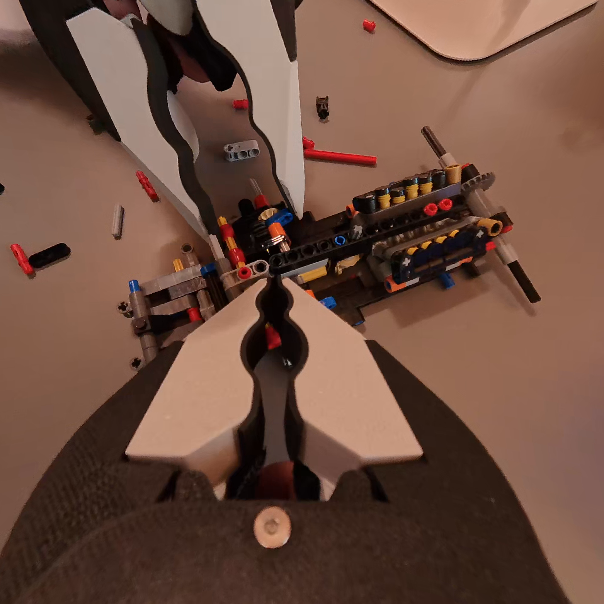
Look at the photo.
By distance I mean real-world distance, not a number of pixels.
The point at (344,460) and the point at (357,336): distance?
Answer:
1.6 inches.
Is the point at (370,325) located more distant from the camera compared to the point at (597,195)? Yes or no?
Answer:
No.
Would you say the point at (344,460) lies more than 1.5 inches from where the camera is? Yes or no?
Answer:
Yes.
